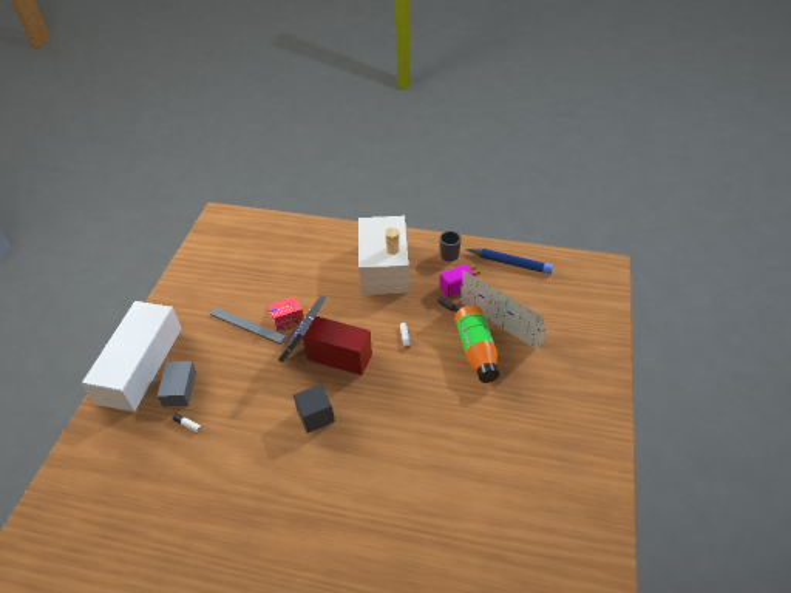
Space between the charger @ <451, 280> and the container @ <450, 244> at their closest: 1.5 inches
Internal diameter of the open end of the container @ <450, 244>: 1.2 inches
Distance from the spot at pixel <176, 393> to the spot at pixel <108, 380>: 3.6 inches
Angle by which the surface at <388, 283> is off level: 90°
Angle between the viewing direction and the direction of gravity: 42°
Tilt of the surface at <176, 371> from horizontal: 0°
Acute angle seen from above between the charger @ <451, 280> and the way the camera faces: 64°
